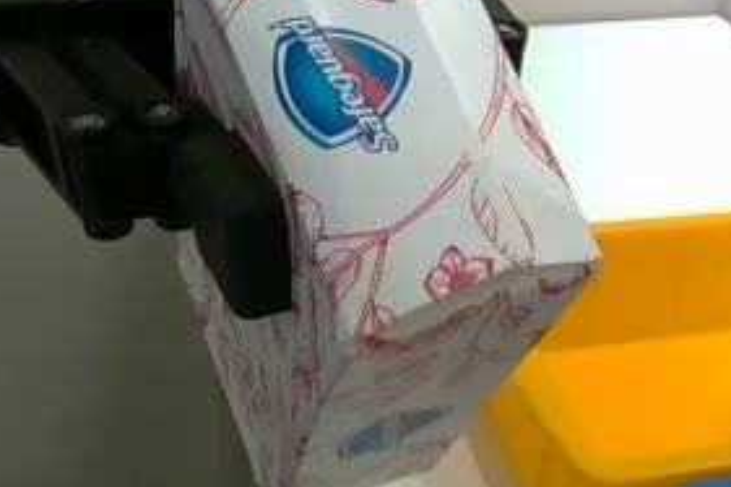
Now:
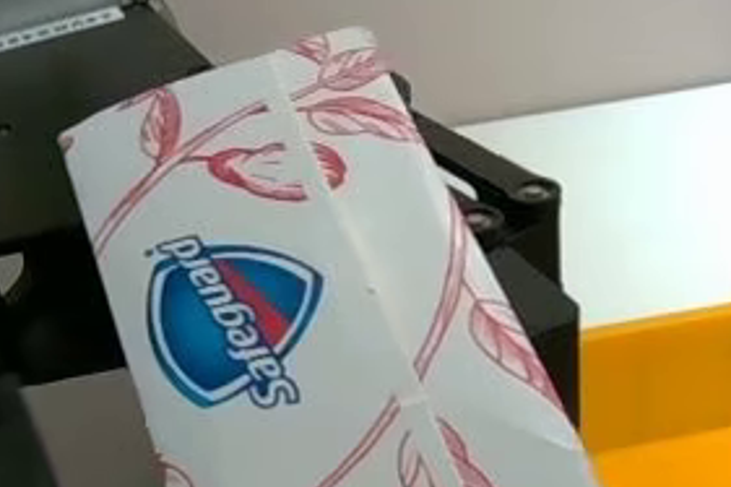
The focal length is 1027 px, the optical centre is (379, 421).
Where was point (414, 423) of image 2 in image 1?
[481, 173]
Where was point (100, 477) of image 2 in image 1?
[37, 358]
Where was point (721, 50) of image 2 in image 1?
out of view
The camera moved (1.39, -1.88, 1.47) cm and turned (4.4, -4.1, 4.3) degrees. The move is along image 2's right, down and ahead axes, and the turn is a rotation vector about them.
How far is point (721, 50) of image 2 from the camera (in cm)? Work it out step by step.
Same point in image 1: out of view, so can't triangulate
Depth by eye ≈ 94.1 cm
